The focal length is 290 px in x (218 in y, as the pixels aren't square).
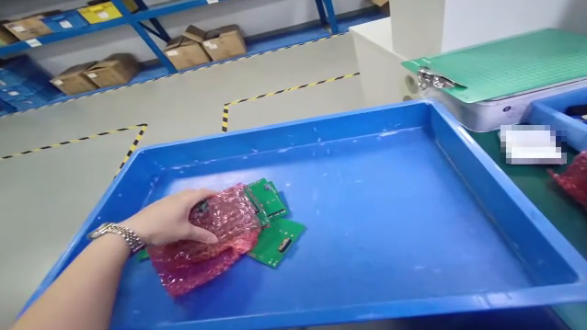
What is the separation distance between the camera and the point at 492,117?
0.429 metres

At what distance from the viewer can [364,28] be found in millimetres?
884

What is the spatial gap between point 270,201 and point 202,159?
0.216 meters

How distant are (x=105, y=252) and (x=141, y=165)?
11.09 inches

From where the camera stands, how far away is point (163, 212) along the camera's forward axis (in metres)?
0.360

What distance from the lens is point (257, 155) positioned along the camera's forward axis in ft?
1.822

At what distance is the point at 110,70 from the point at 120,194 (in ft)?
10.822

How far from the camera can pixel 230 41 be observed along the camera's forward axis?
2865 mm

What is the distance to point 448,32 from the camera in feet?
1.556

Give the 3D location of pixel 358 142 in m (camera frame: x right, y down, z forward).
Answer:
(0.117, -0.056, 0.507)

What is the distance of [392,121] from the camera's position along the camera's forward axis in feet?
1.614

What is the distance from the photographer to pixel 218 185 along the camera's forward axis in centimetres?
51.9

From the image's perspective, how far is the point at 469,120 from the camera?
459mm

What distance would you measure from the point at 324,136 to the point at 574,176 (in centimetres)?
35.4

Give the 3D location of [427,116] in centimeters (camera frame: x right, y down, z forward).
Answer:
(22.9, -11.0, 46.7)

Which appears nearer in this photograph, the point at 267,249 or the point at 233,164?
the point at 267,249

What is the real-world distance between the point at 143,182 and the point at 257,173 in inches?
8.38

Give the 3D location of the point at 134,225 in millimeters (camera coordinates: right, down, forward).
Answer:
(-173, 85, 343)

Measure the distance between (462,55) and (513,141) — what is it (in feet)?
0.803
